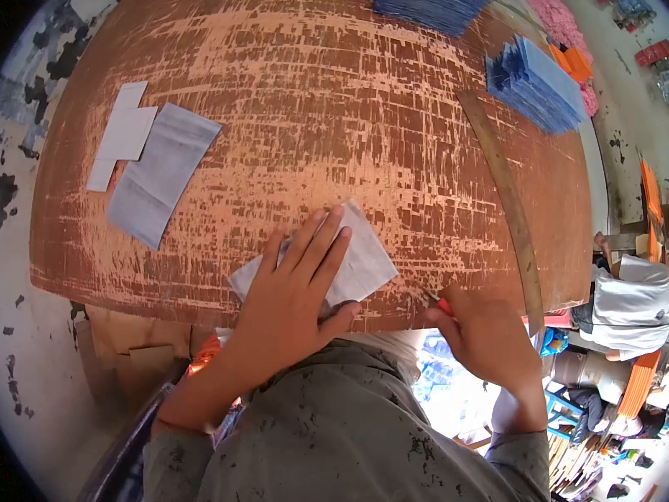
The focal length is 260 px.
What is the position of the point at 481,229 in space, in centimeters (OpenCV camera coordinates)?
(20.7, -3.0, 32.1)

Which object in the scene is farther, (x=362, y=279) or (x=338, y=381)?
(x=338, y=381)

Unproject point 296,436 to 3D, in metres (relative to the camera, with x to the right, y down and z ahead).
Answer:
(-0.048, 0.217, 0.243)

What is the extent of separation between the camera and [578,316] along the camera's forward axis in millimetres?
695

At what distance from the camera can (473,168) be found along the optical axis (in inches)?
12.52

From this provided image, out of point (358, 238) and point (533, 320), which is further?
point (533, 320)

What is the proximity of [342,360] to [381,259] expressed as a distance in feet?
0.640

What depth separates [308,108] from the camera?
0.282 m

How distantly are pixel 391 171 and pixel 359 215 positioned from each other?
70 mm

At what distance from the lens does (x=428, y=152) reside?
0.307 metres

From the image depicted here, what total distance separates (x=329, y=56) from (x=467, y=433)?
2019 millimetres

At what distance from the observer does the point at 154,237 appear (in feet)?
0.823

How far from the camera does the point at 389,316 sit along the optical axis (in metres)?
0.302

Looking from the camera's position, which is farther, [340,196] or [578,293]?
[578,293]

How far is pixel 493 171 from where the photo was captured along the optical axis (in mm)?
323

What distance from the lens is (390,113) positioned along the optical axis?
11.77 inches

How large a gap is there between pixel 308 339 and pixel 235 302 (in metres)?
0.093

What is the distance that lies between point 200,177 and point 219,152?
37 millimetres

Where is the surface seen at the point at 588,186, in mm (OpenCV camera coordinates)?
(614, -158, 377)

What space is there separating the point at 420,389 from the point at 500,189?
1256 millimetres

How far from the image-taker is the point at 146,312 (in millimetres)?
256
